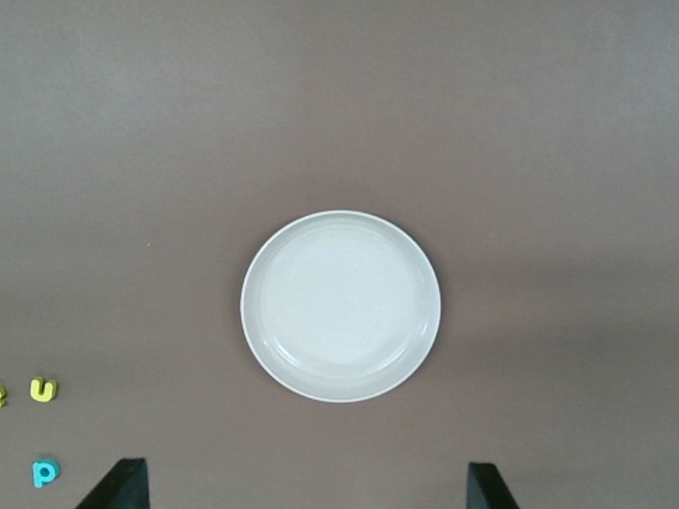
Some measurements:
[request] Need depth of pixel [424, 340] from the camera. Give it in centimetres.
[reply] 55.4 centimetres
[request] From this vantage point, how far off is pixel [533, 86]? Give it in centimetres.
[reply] 51.8 centimetres
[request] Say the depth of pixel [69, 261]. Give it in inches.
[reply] 22.0 inches
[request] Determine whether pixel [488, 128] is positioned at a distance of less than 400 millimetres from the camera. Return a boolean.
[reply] False
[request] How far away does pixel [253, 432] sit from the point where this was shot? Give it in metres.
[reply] 0.594 metres
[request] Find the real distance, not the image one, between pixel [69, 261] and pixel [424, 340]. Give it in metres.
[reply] 0.373 metres
